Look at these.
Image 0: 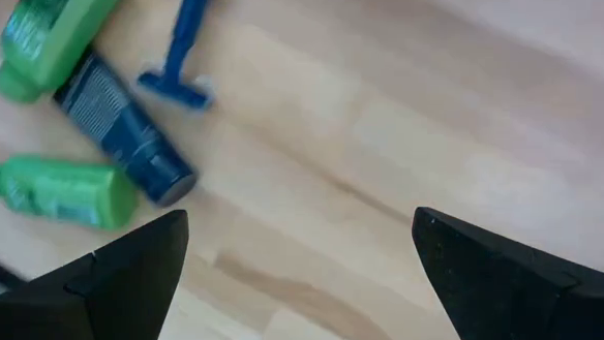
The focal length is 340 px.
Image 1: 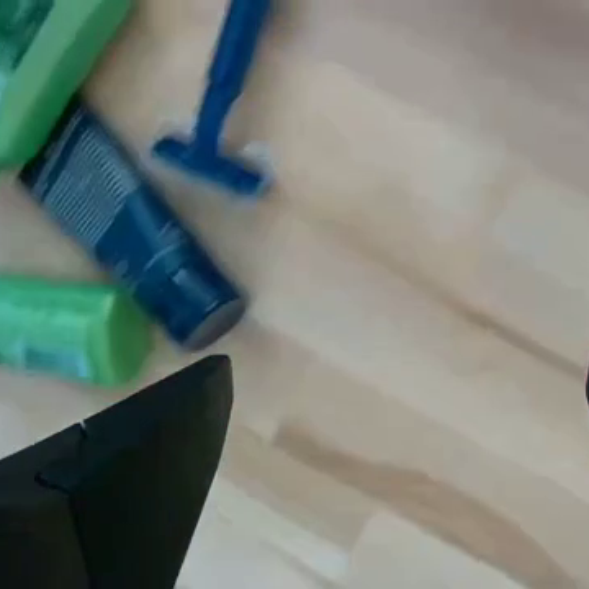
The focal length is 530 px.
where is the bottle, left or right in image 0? Left.
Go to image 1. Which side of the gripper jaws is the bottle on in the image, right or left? Left.
